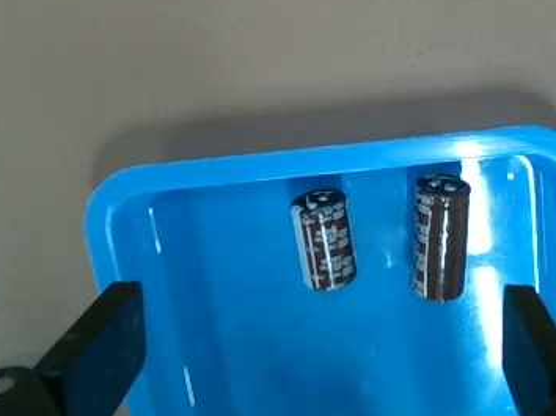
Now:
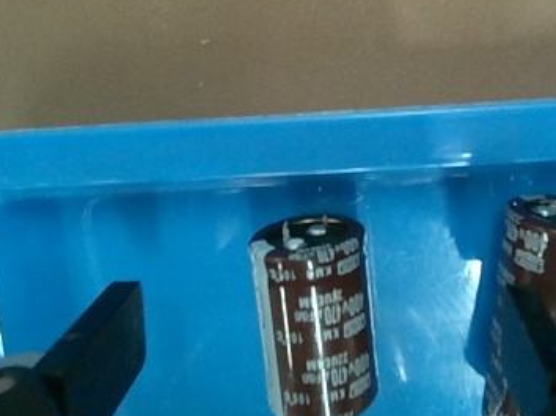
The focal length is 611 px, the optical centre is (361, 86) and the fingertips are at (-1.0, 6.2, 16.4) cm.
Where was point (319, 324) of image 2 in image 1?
[326, 243]
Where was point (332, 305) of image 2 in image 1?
[332, 233]
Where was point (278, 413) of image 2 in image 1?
[309, 285]
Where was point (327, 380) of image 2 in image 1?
[331, 268]
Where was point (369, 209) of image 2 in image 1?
[349, 185]
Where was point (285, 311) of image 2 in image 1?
[310, 238]
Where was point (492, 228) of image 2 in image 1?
[412, 192]
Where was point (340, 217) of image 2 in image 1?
[334, 190]
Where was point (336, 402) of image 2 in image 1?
[336, 278]
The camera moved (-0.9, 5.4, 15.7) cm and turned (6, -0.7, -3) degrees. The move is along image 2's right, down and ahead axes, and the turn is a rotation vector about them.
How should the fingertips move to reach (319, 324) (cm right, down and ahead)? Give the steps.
Match in image 1: (326, 243)
Lens distortion: small, but the parallax is too slight for a reliable depth
Estimated depth ≈ 14.6 cm
Right of the camera = (x − centre x) × depth / focal length = (319 − 361) × 14.6 / 611 = -1.0 cm
Down from the camera = (y − centre y) × depth / focal length = (324 − 86) × 14.6 / 611 = 5.7 cm
From the fingertips = (right, down, depth) − fingertips = (-1.0, 5.7, 14.6) − (-1.0, 6.2, 16.4) = (0.0, -0.5, -1.8) cm
Between the fingers? yes
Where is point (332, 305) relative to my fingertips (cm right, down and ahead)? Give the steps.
Match in image 1: (332, 233)
Lens distortion: small
Without the rotation = (332, 233) rotated by (-6, 0.7, 3) degrees = (329, 301)
Parallax in y = 301 − 305 = -4 px, too small to triangulate
Estimated depth ≈ 14.7 cm
Right of the camera = (x − centre x) × depth / focal length = (332 − 361) × 14.7 / 611 = -0.7 cm
Down from the camera = (y − centre y) × depth / focal length = (305 − 86) × 14.7 / 611 = 5.3 cm
From the fingertips = (right, down, depth) − fingertips = (-0.7, 5.3, 14.7) − (-1.0, 6.2, 16.4) = (0.3, -0.9, -1.7) cm
Between the fingers? maybe
